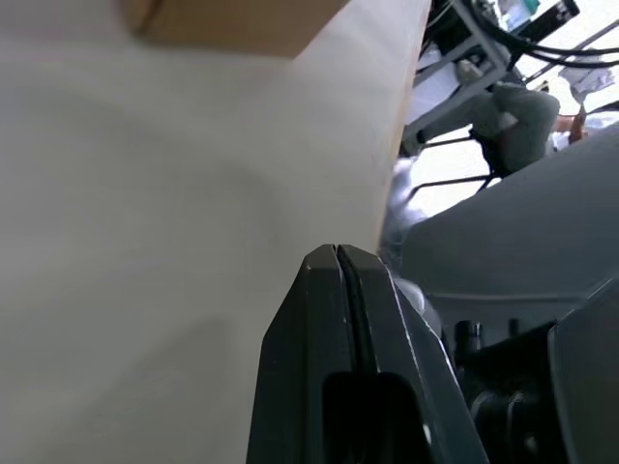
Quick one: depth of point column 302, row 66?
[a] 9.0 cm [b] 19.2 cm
b

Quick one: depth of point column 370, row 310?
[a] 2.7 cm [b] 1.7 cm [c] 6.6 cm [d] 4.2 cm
c

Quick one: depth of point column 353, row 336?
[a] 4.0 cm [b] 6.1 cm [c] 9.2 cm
b

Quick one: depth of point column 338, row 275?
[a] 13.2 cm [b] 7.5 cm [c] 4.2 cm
b

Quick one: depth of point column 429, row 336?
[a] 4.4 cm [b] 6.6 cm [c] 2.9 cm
b

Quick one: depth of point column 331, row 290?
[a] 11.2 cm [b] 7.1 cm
b

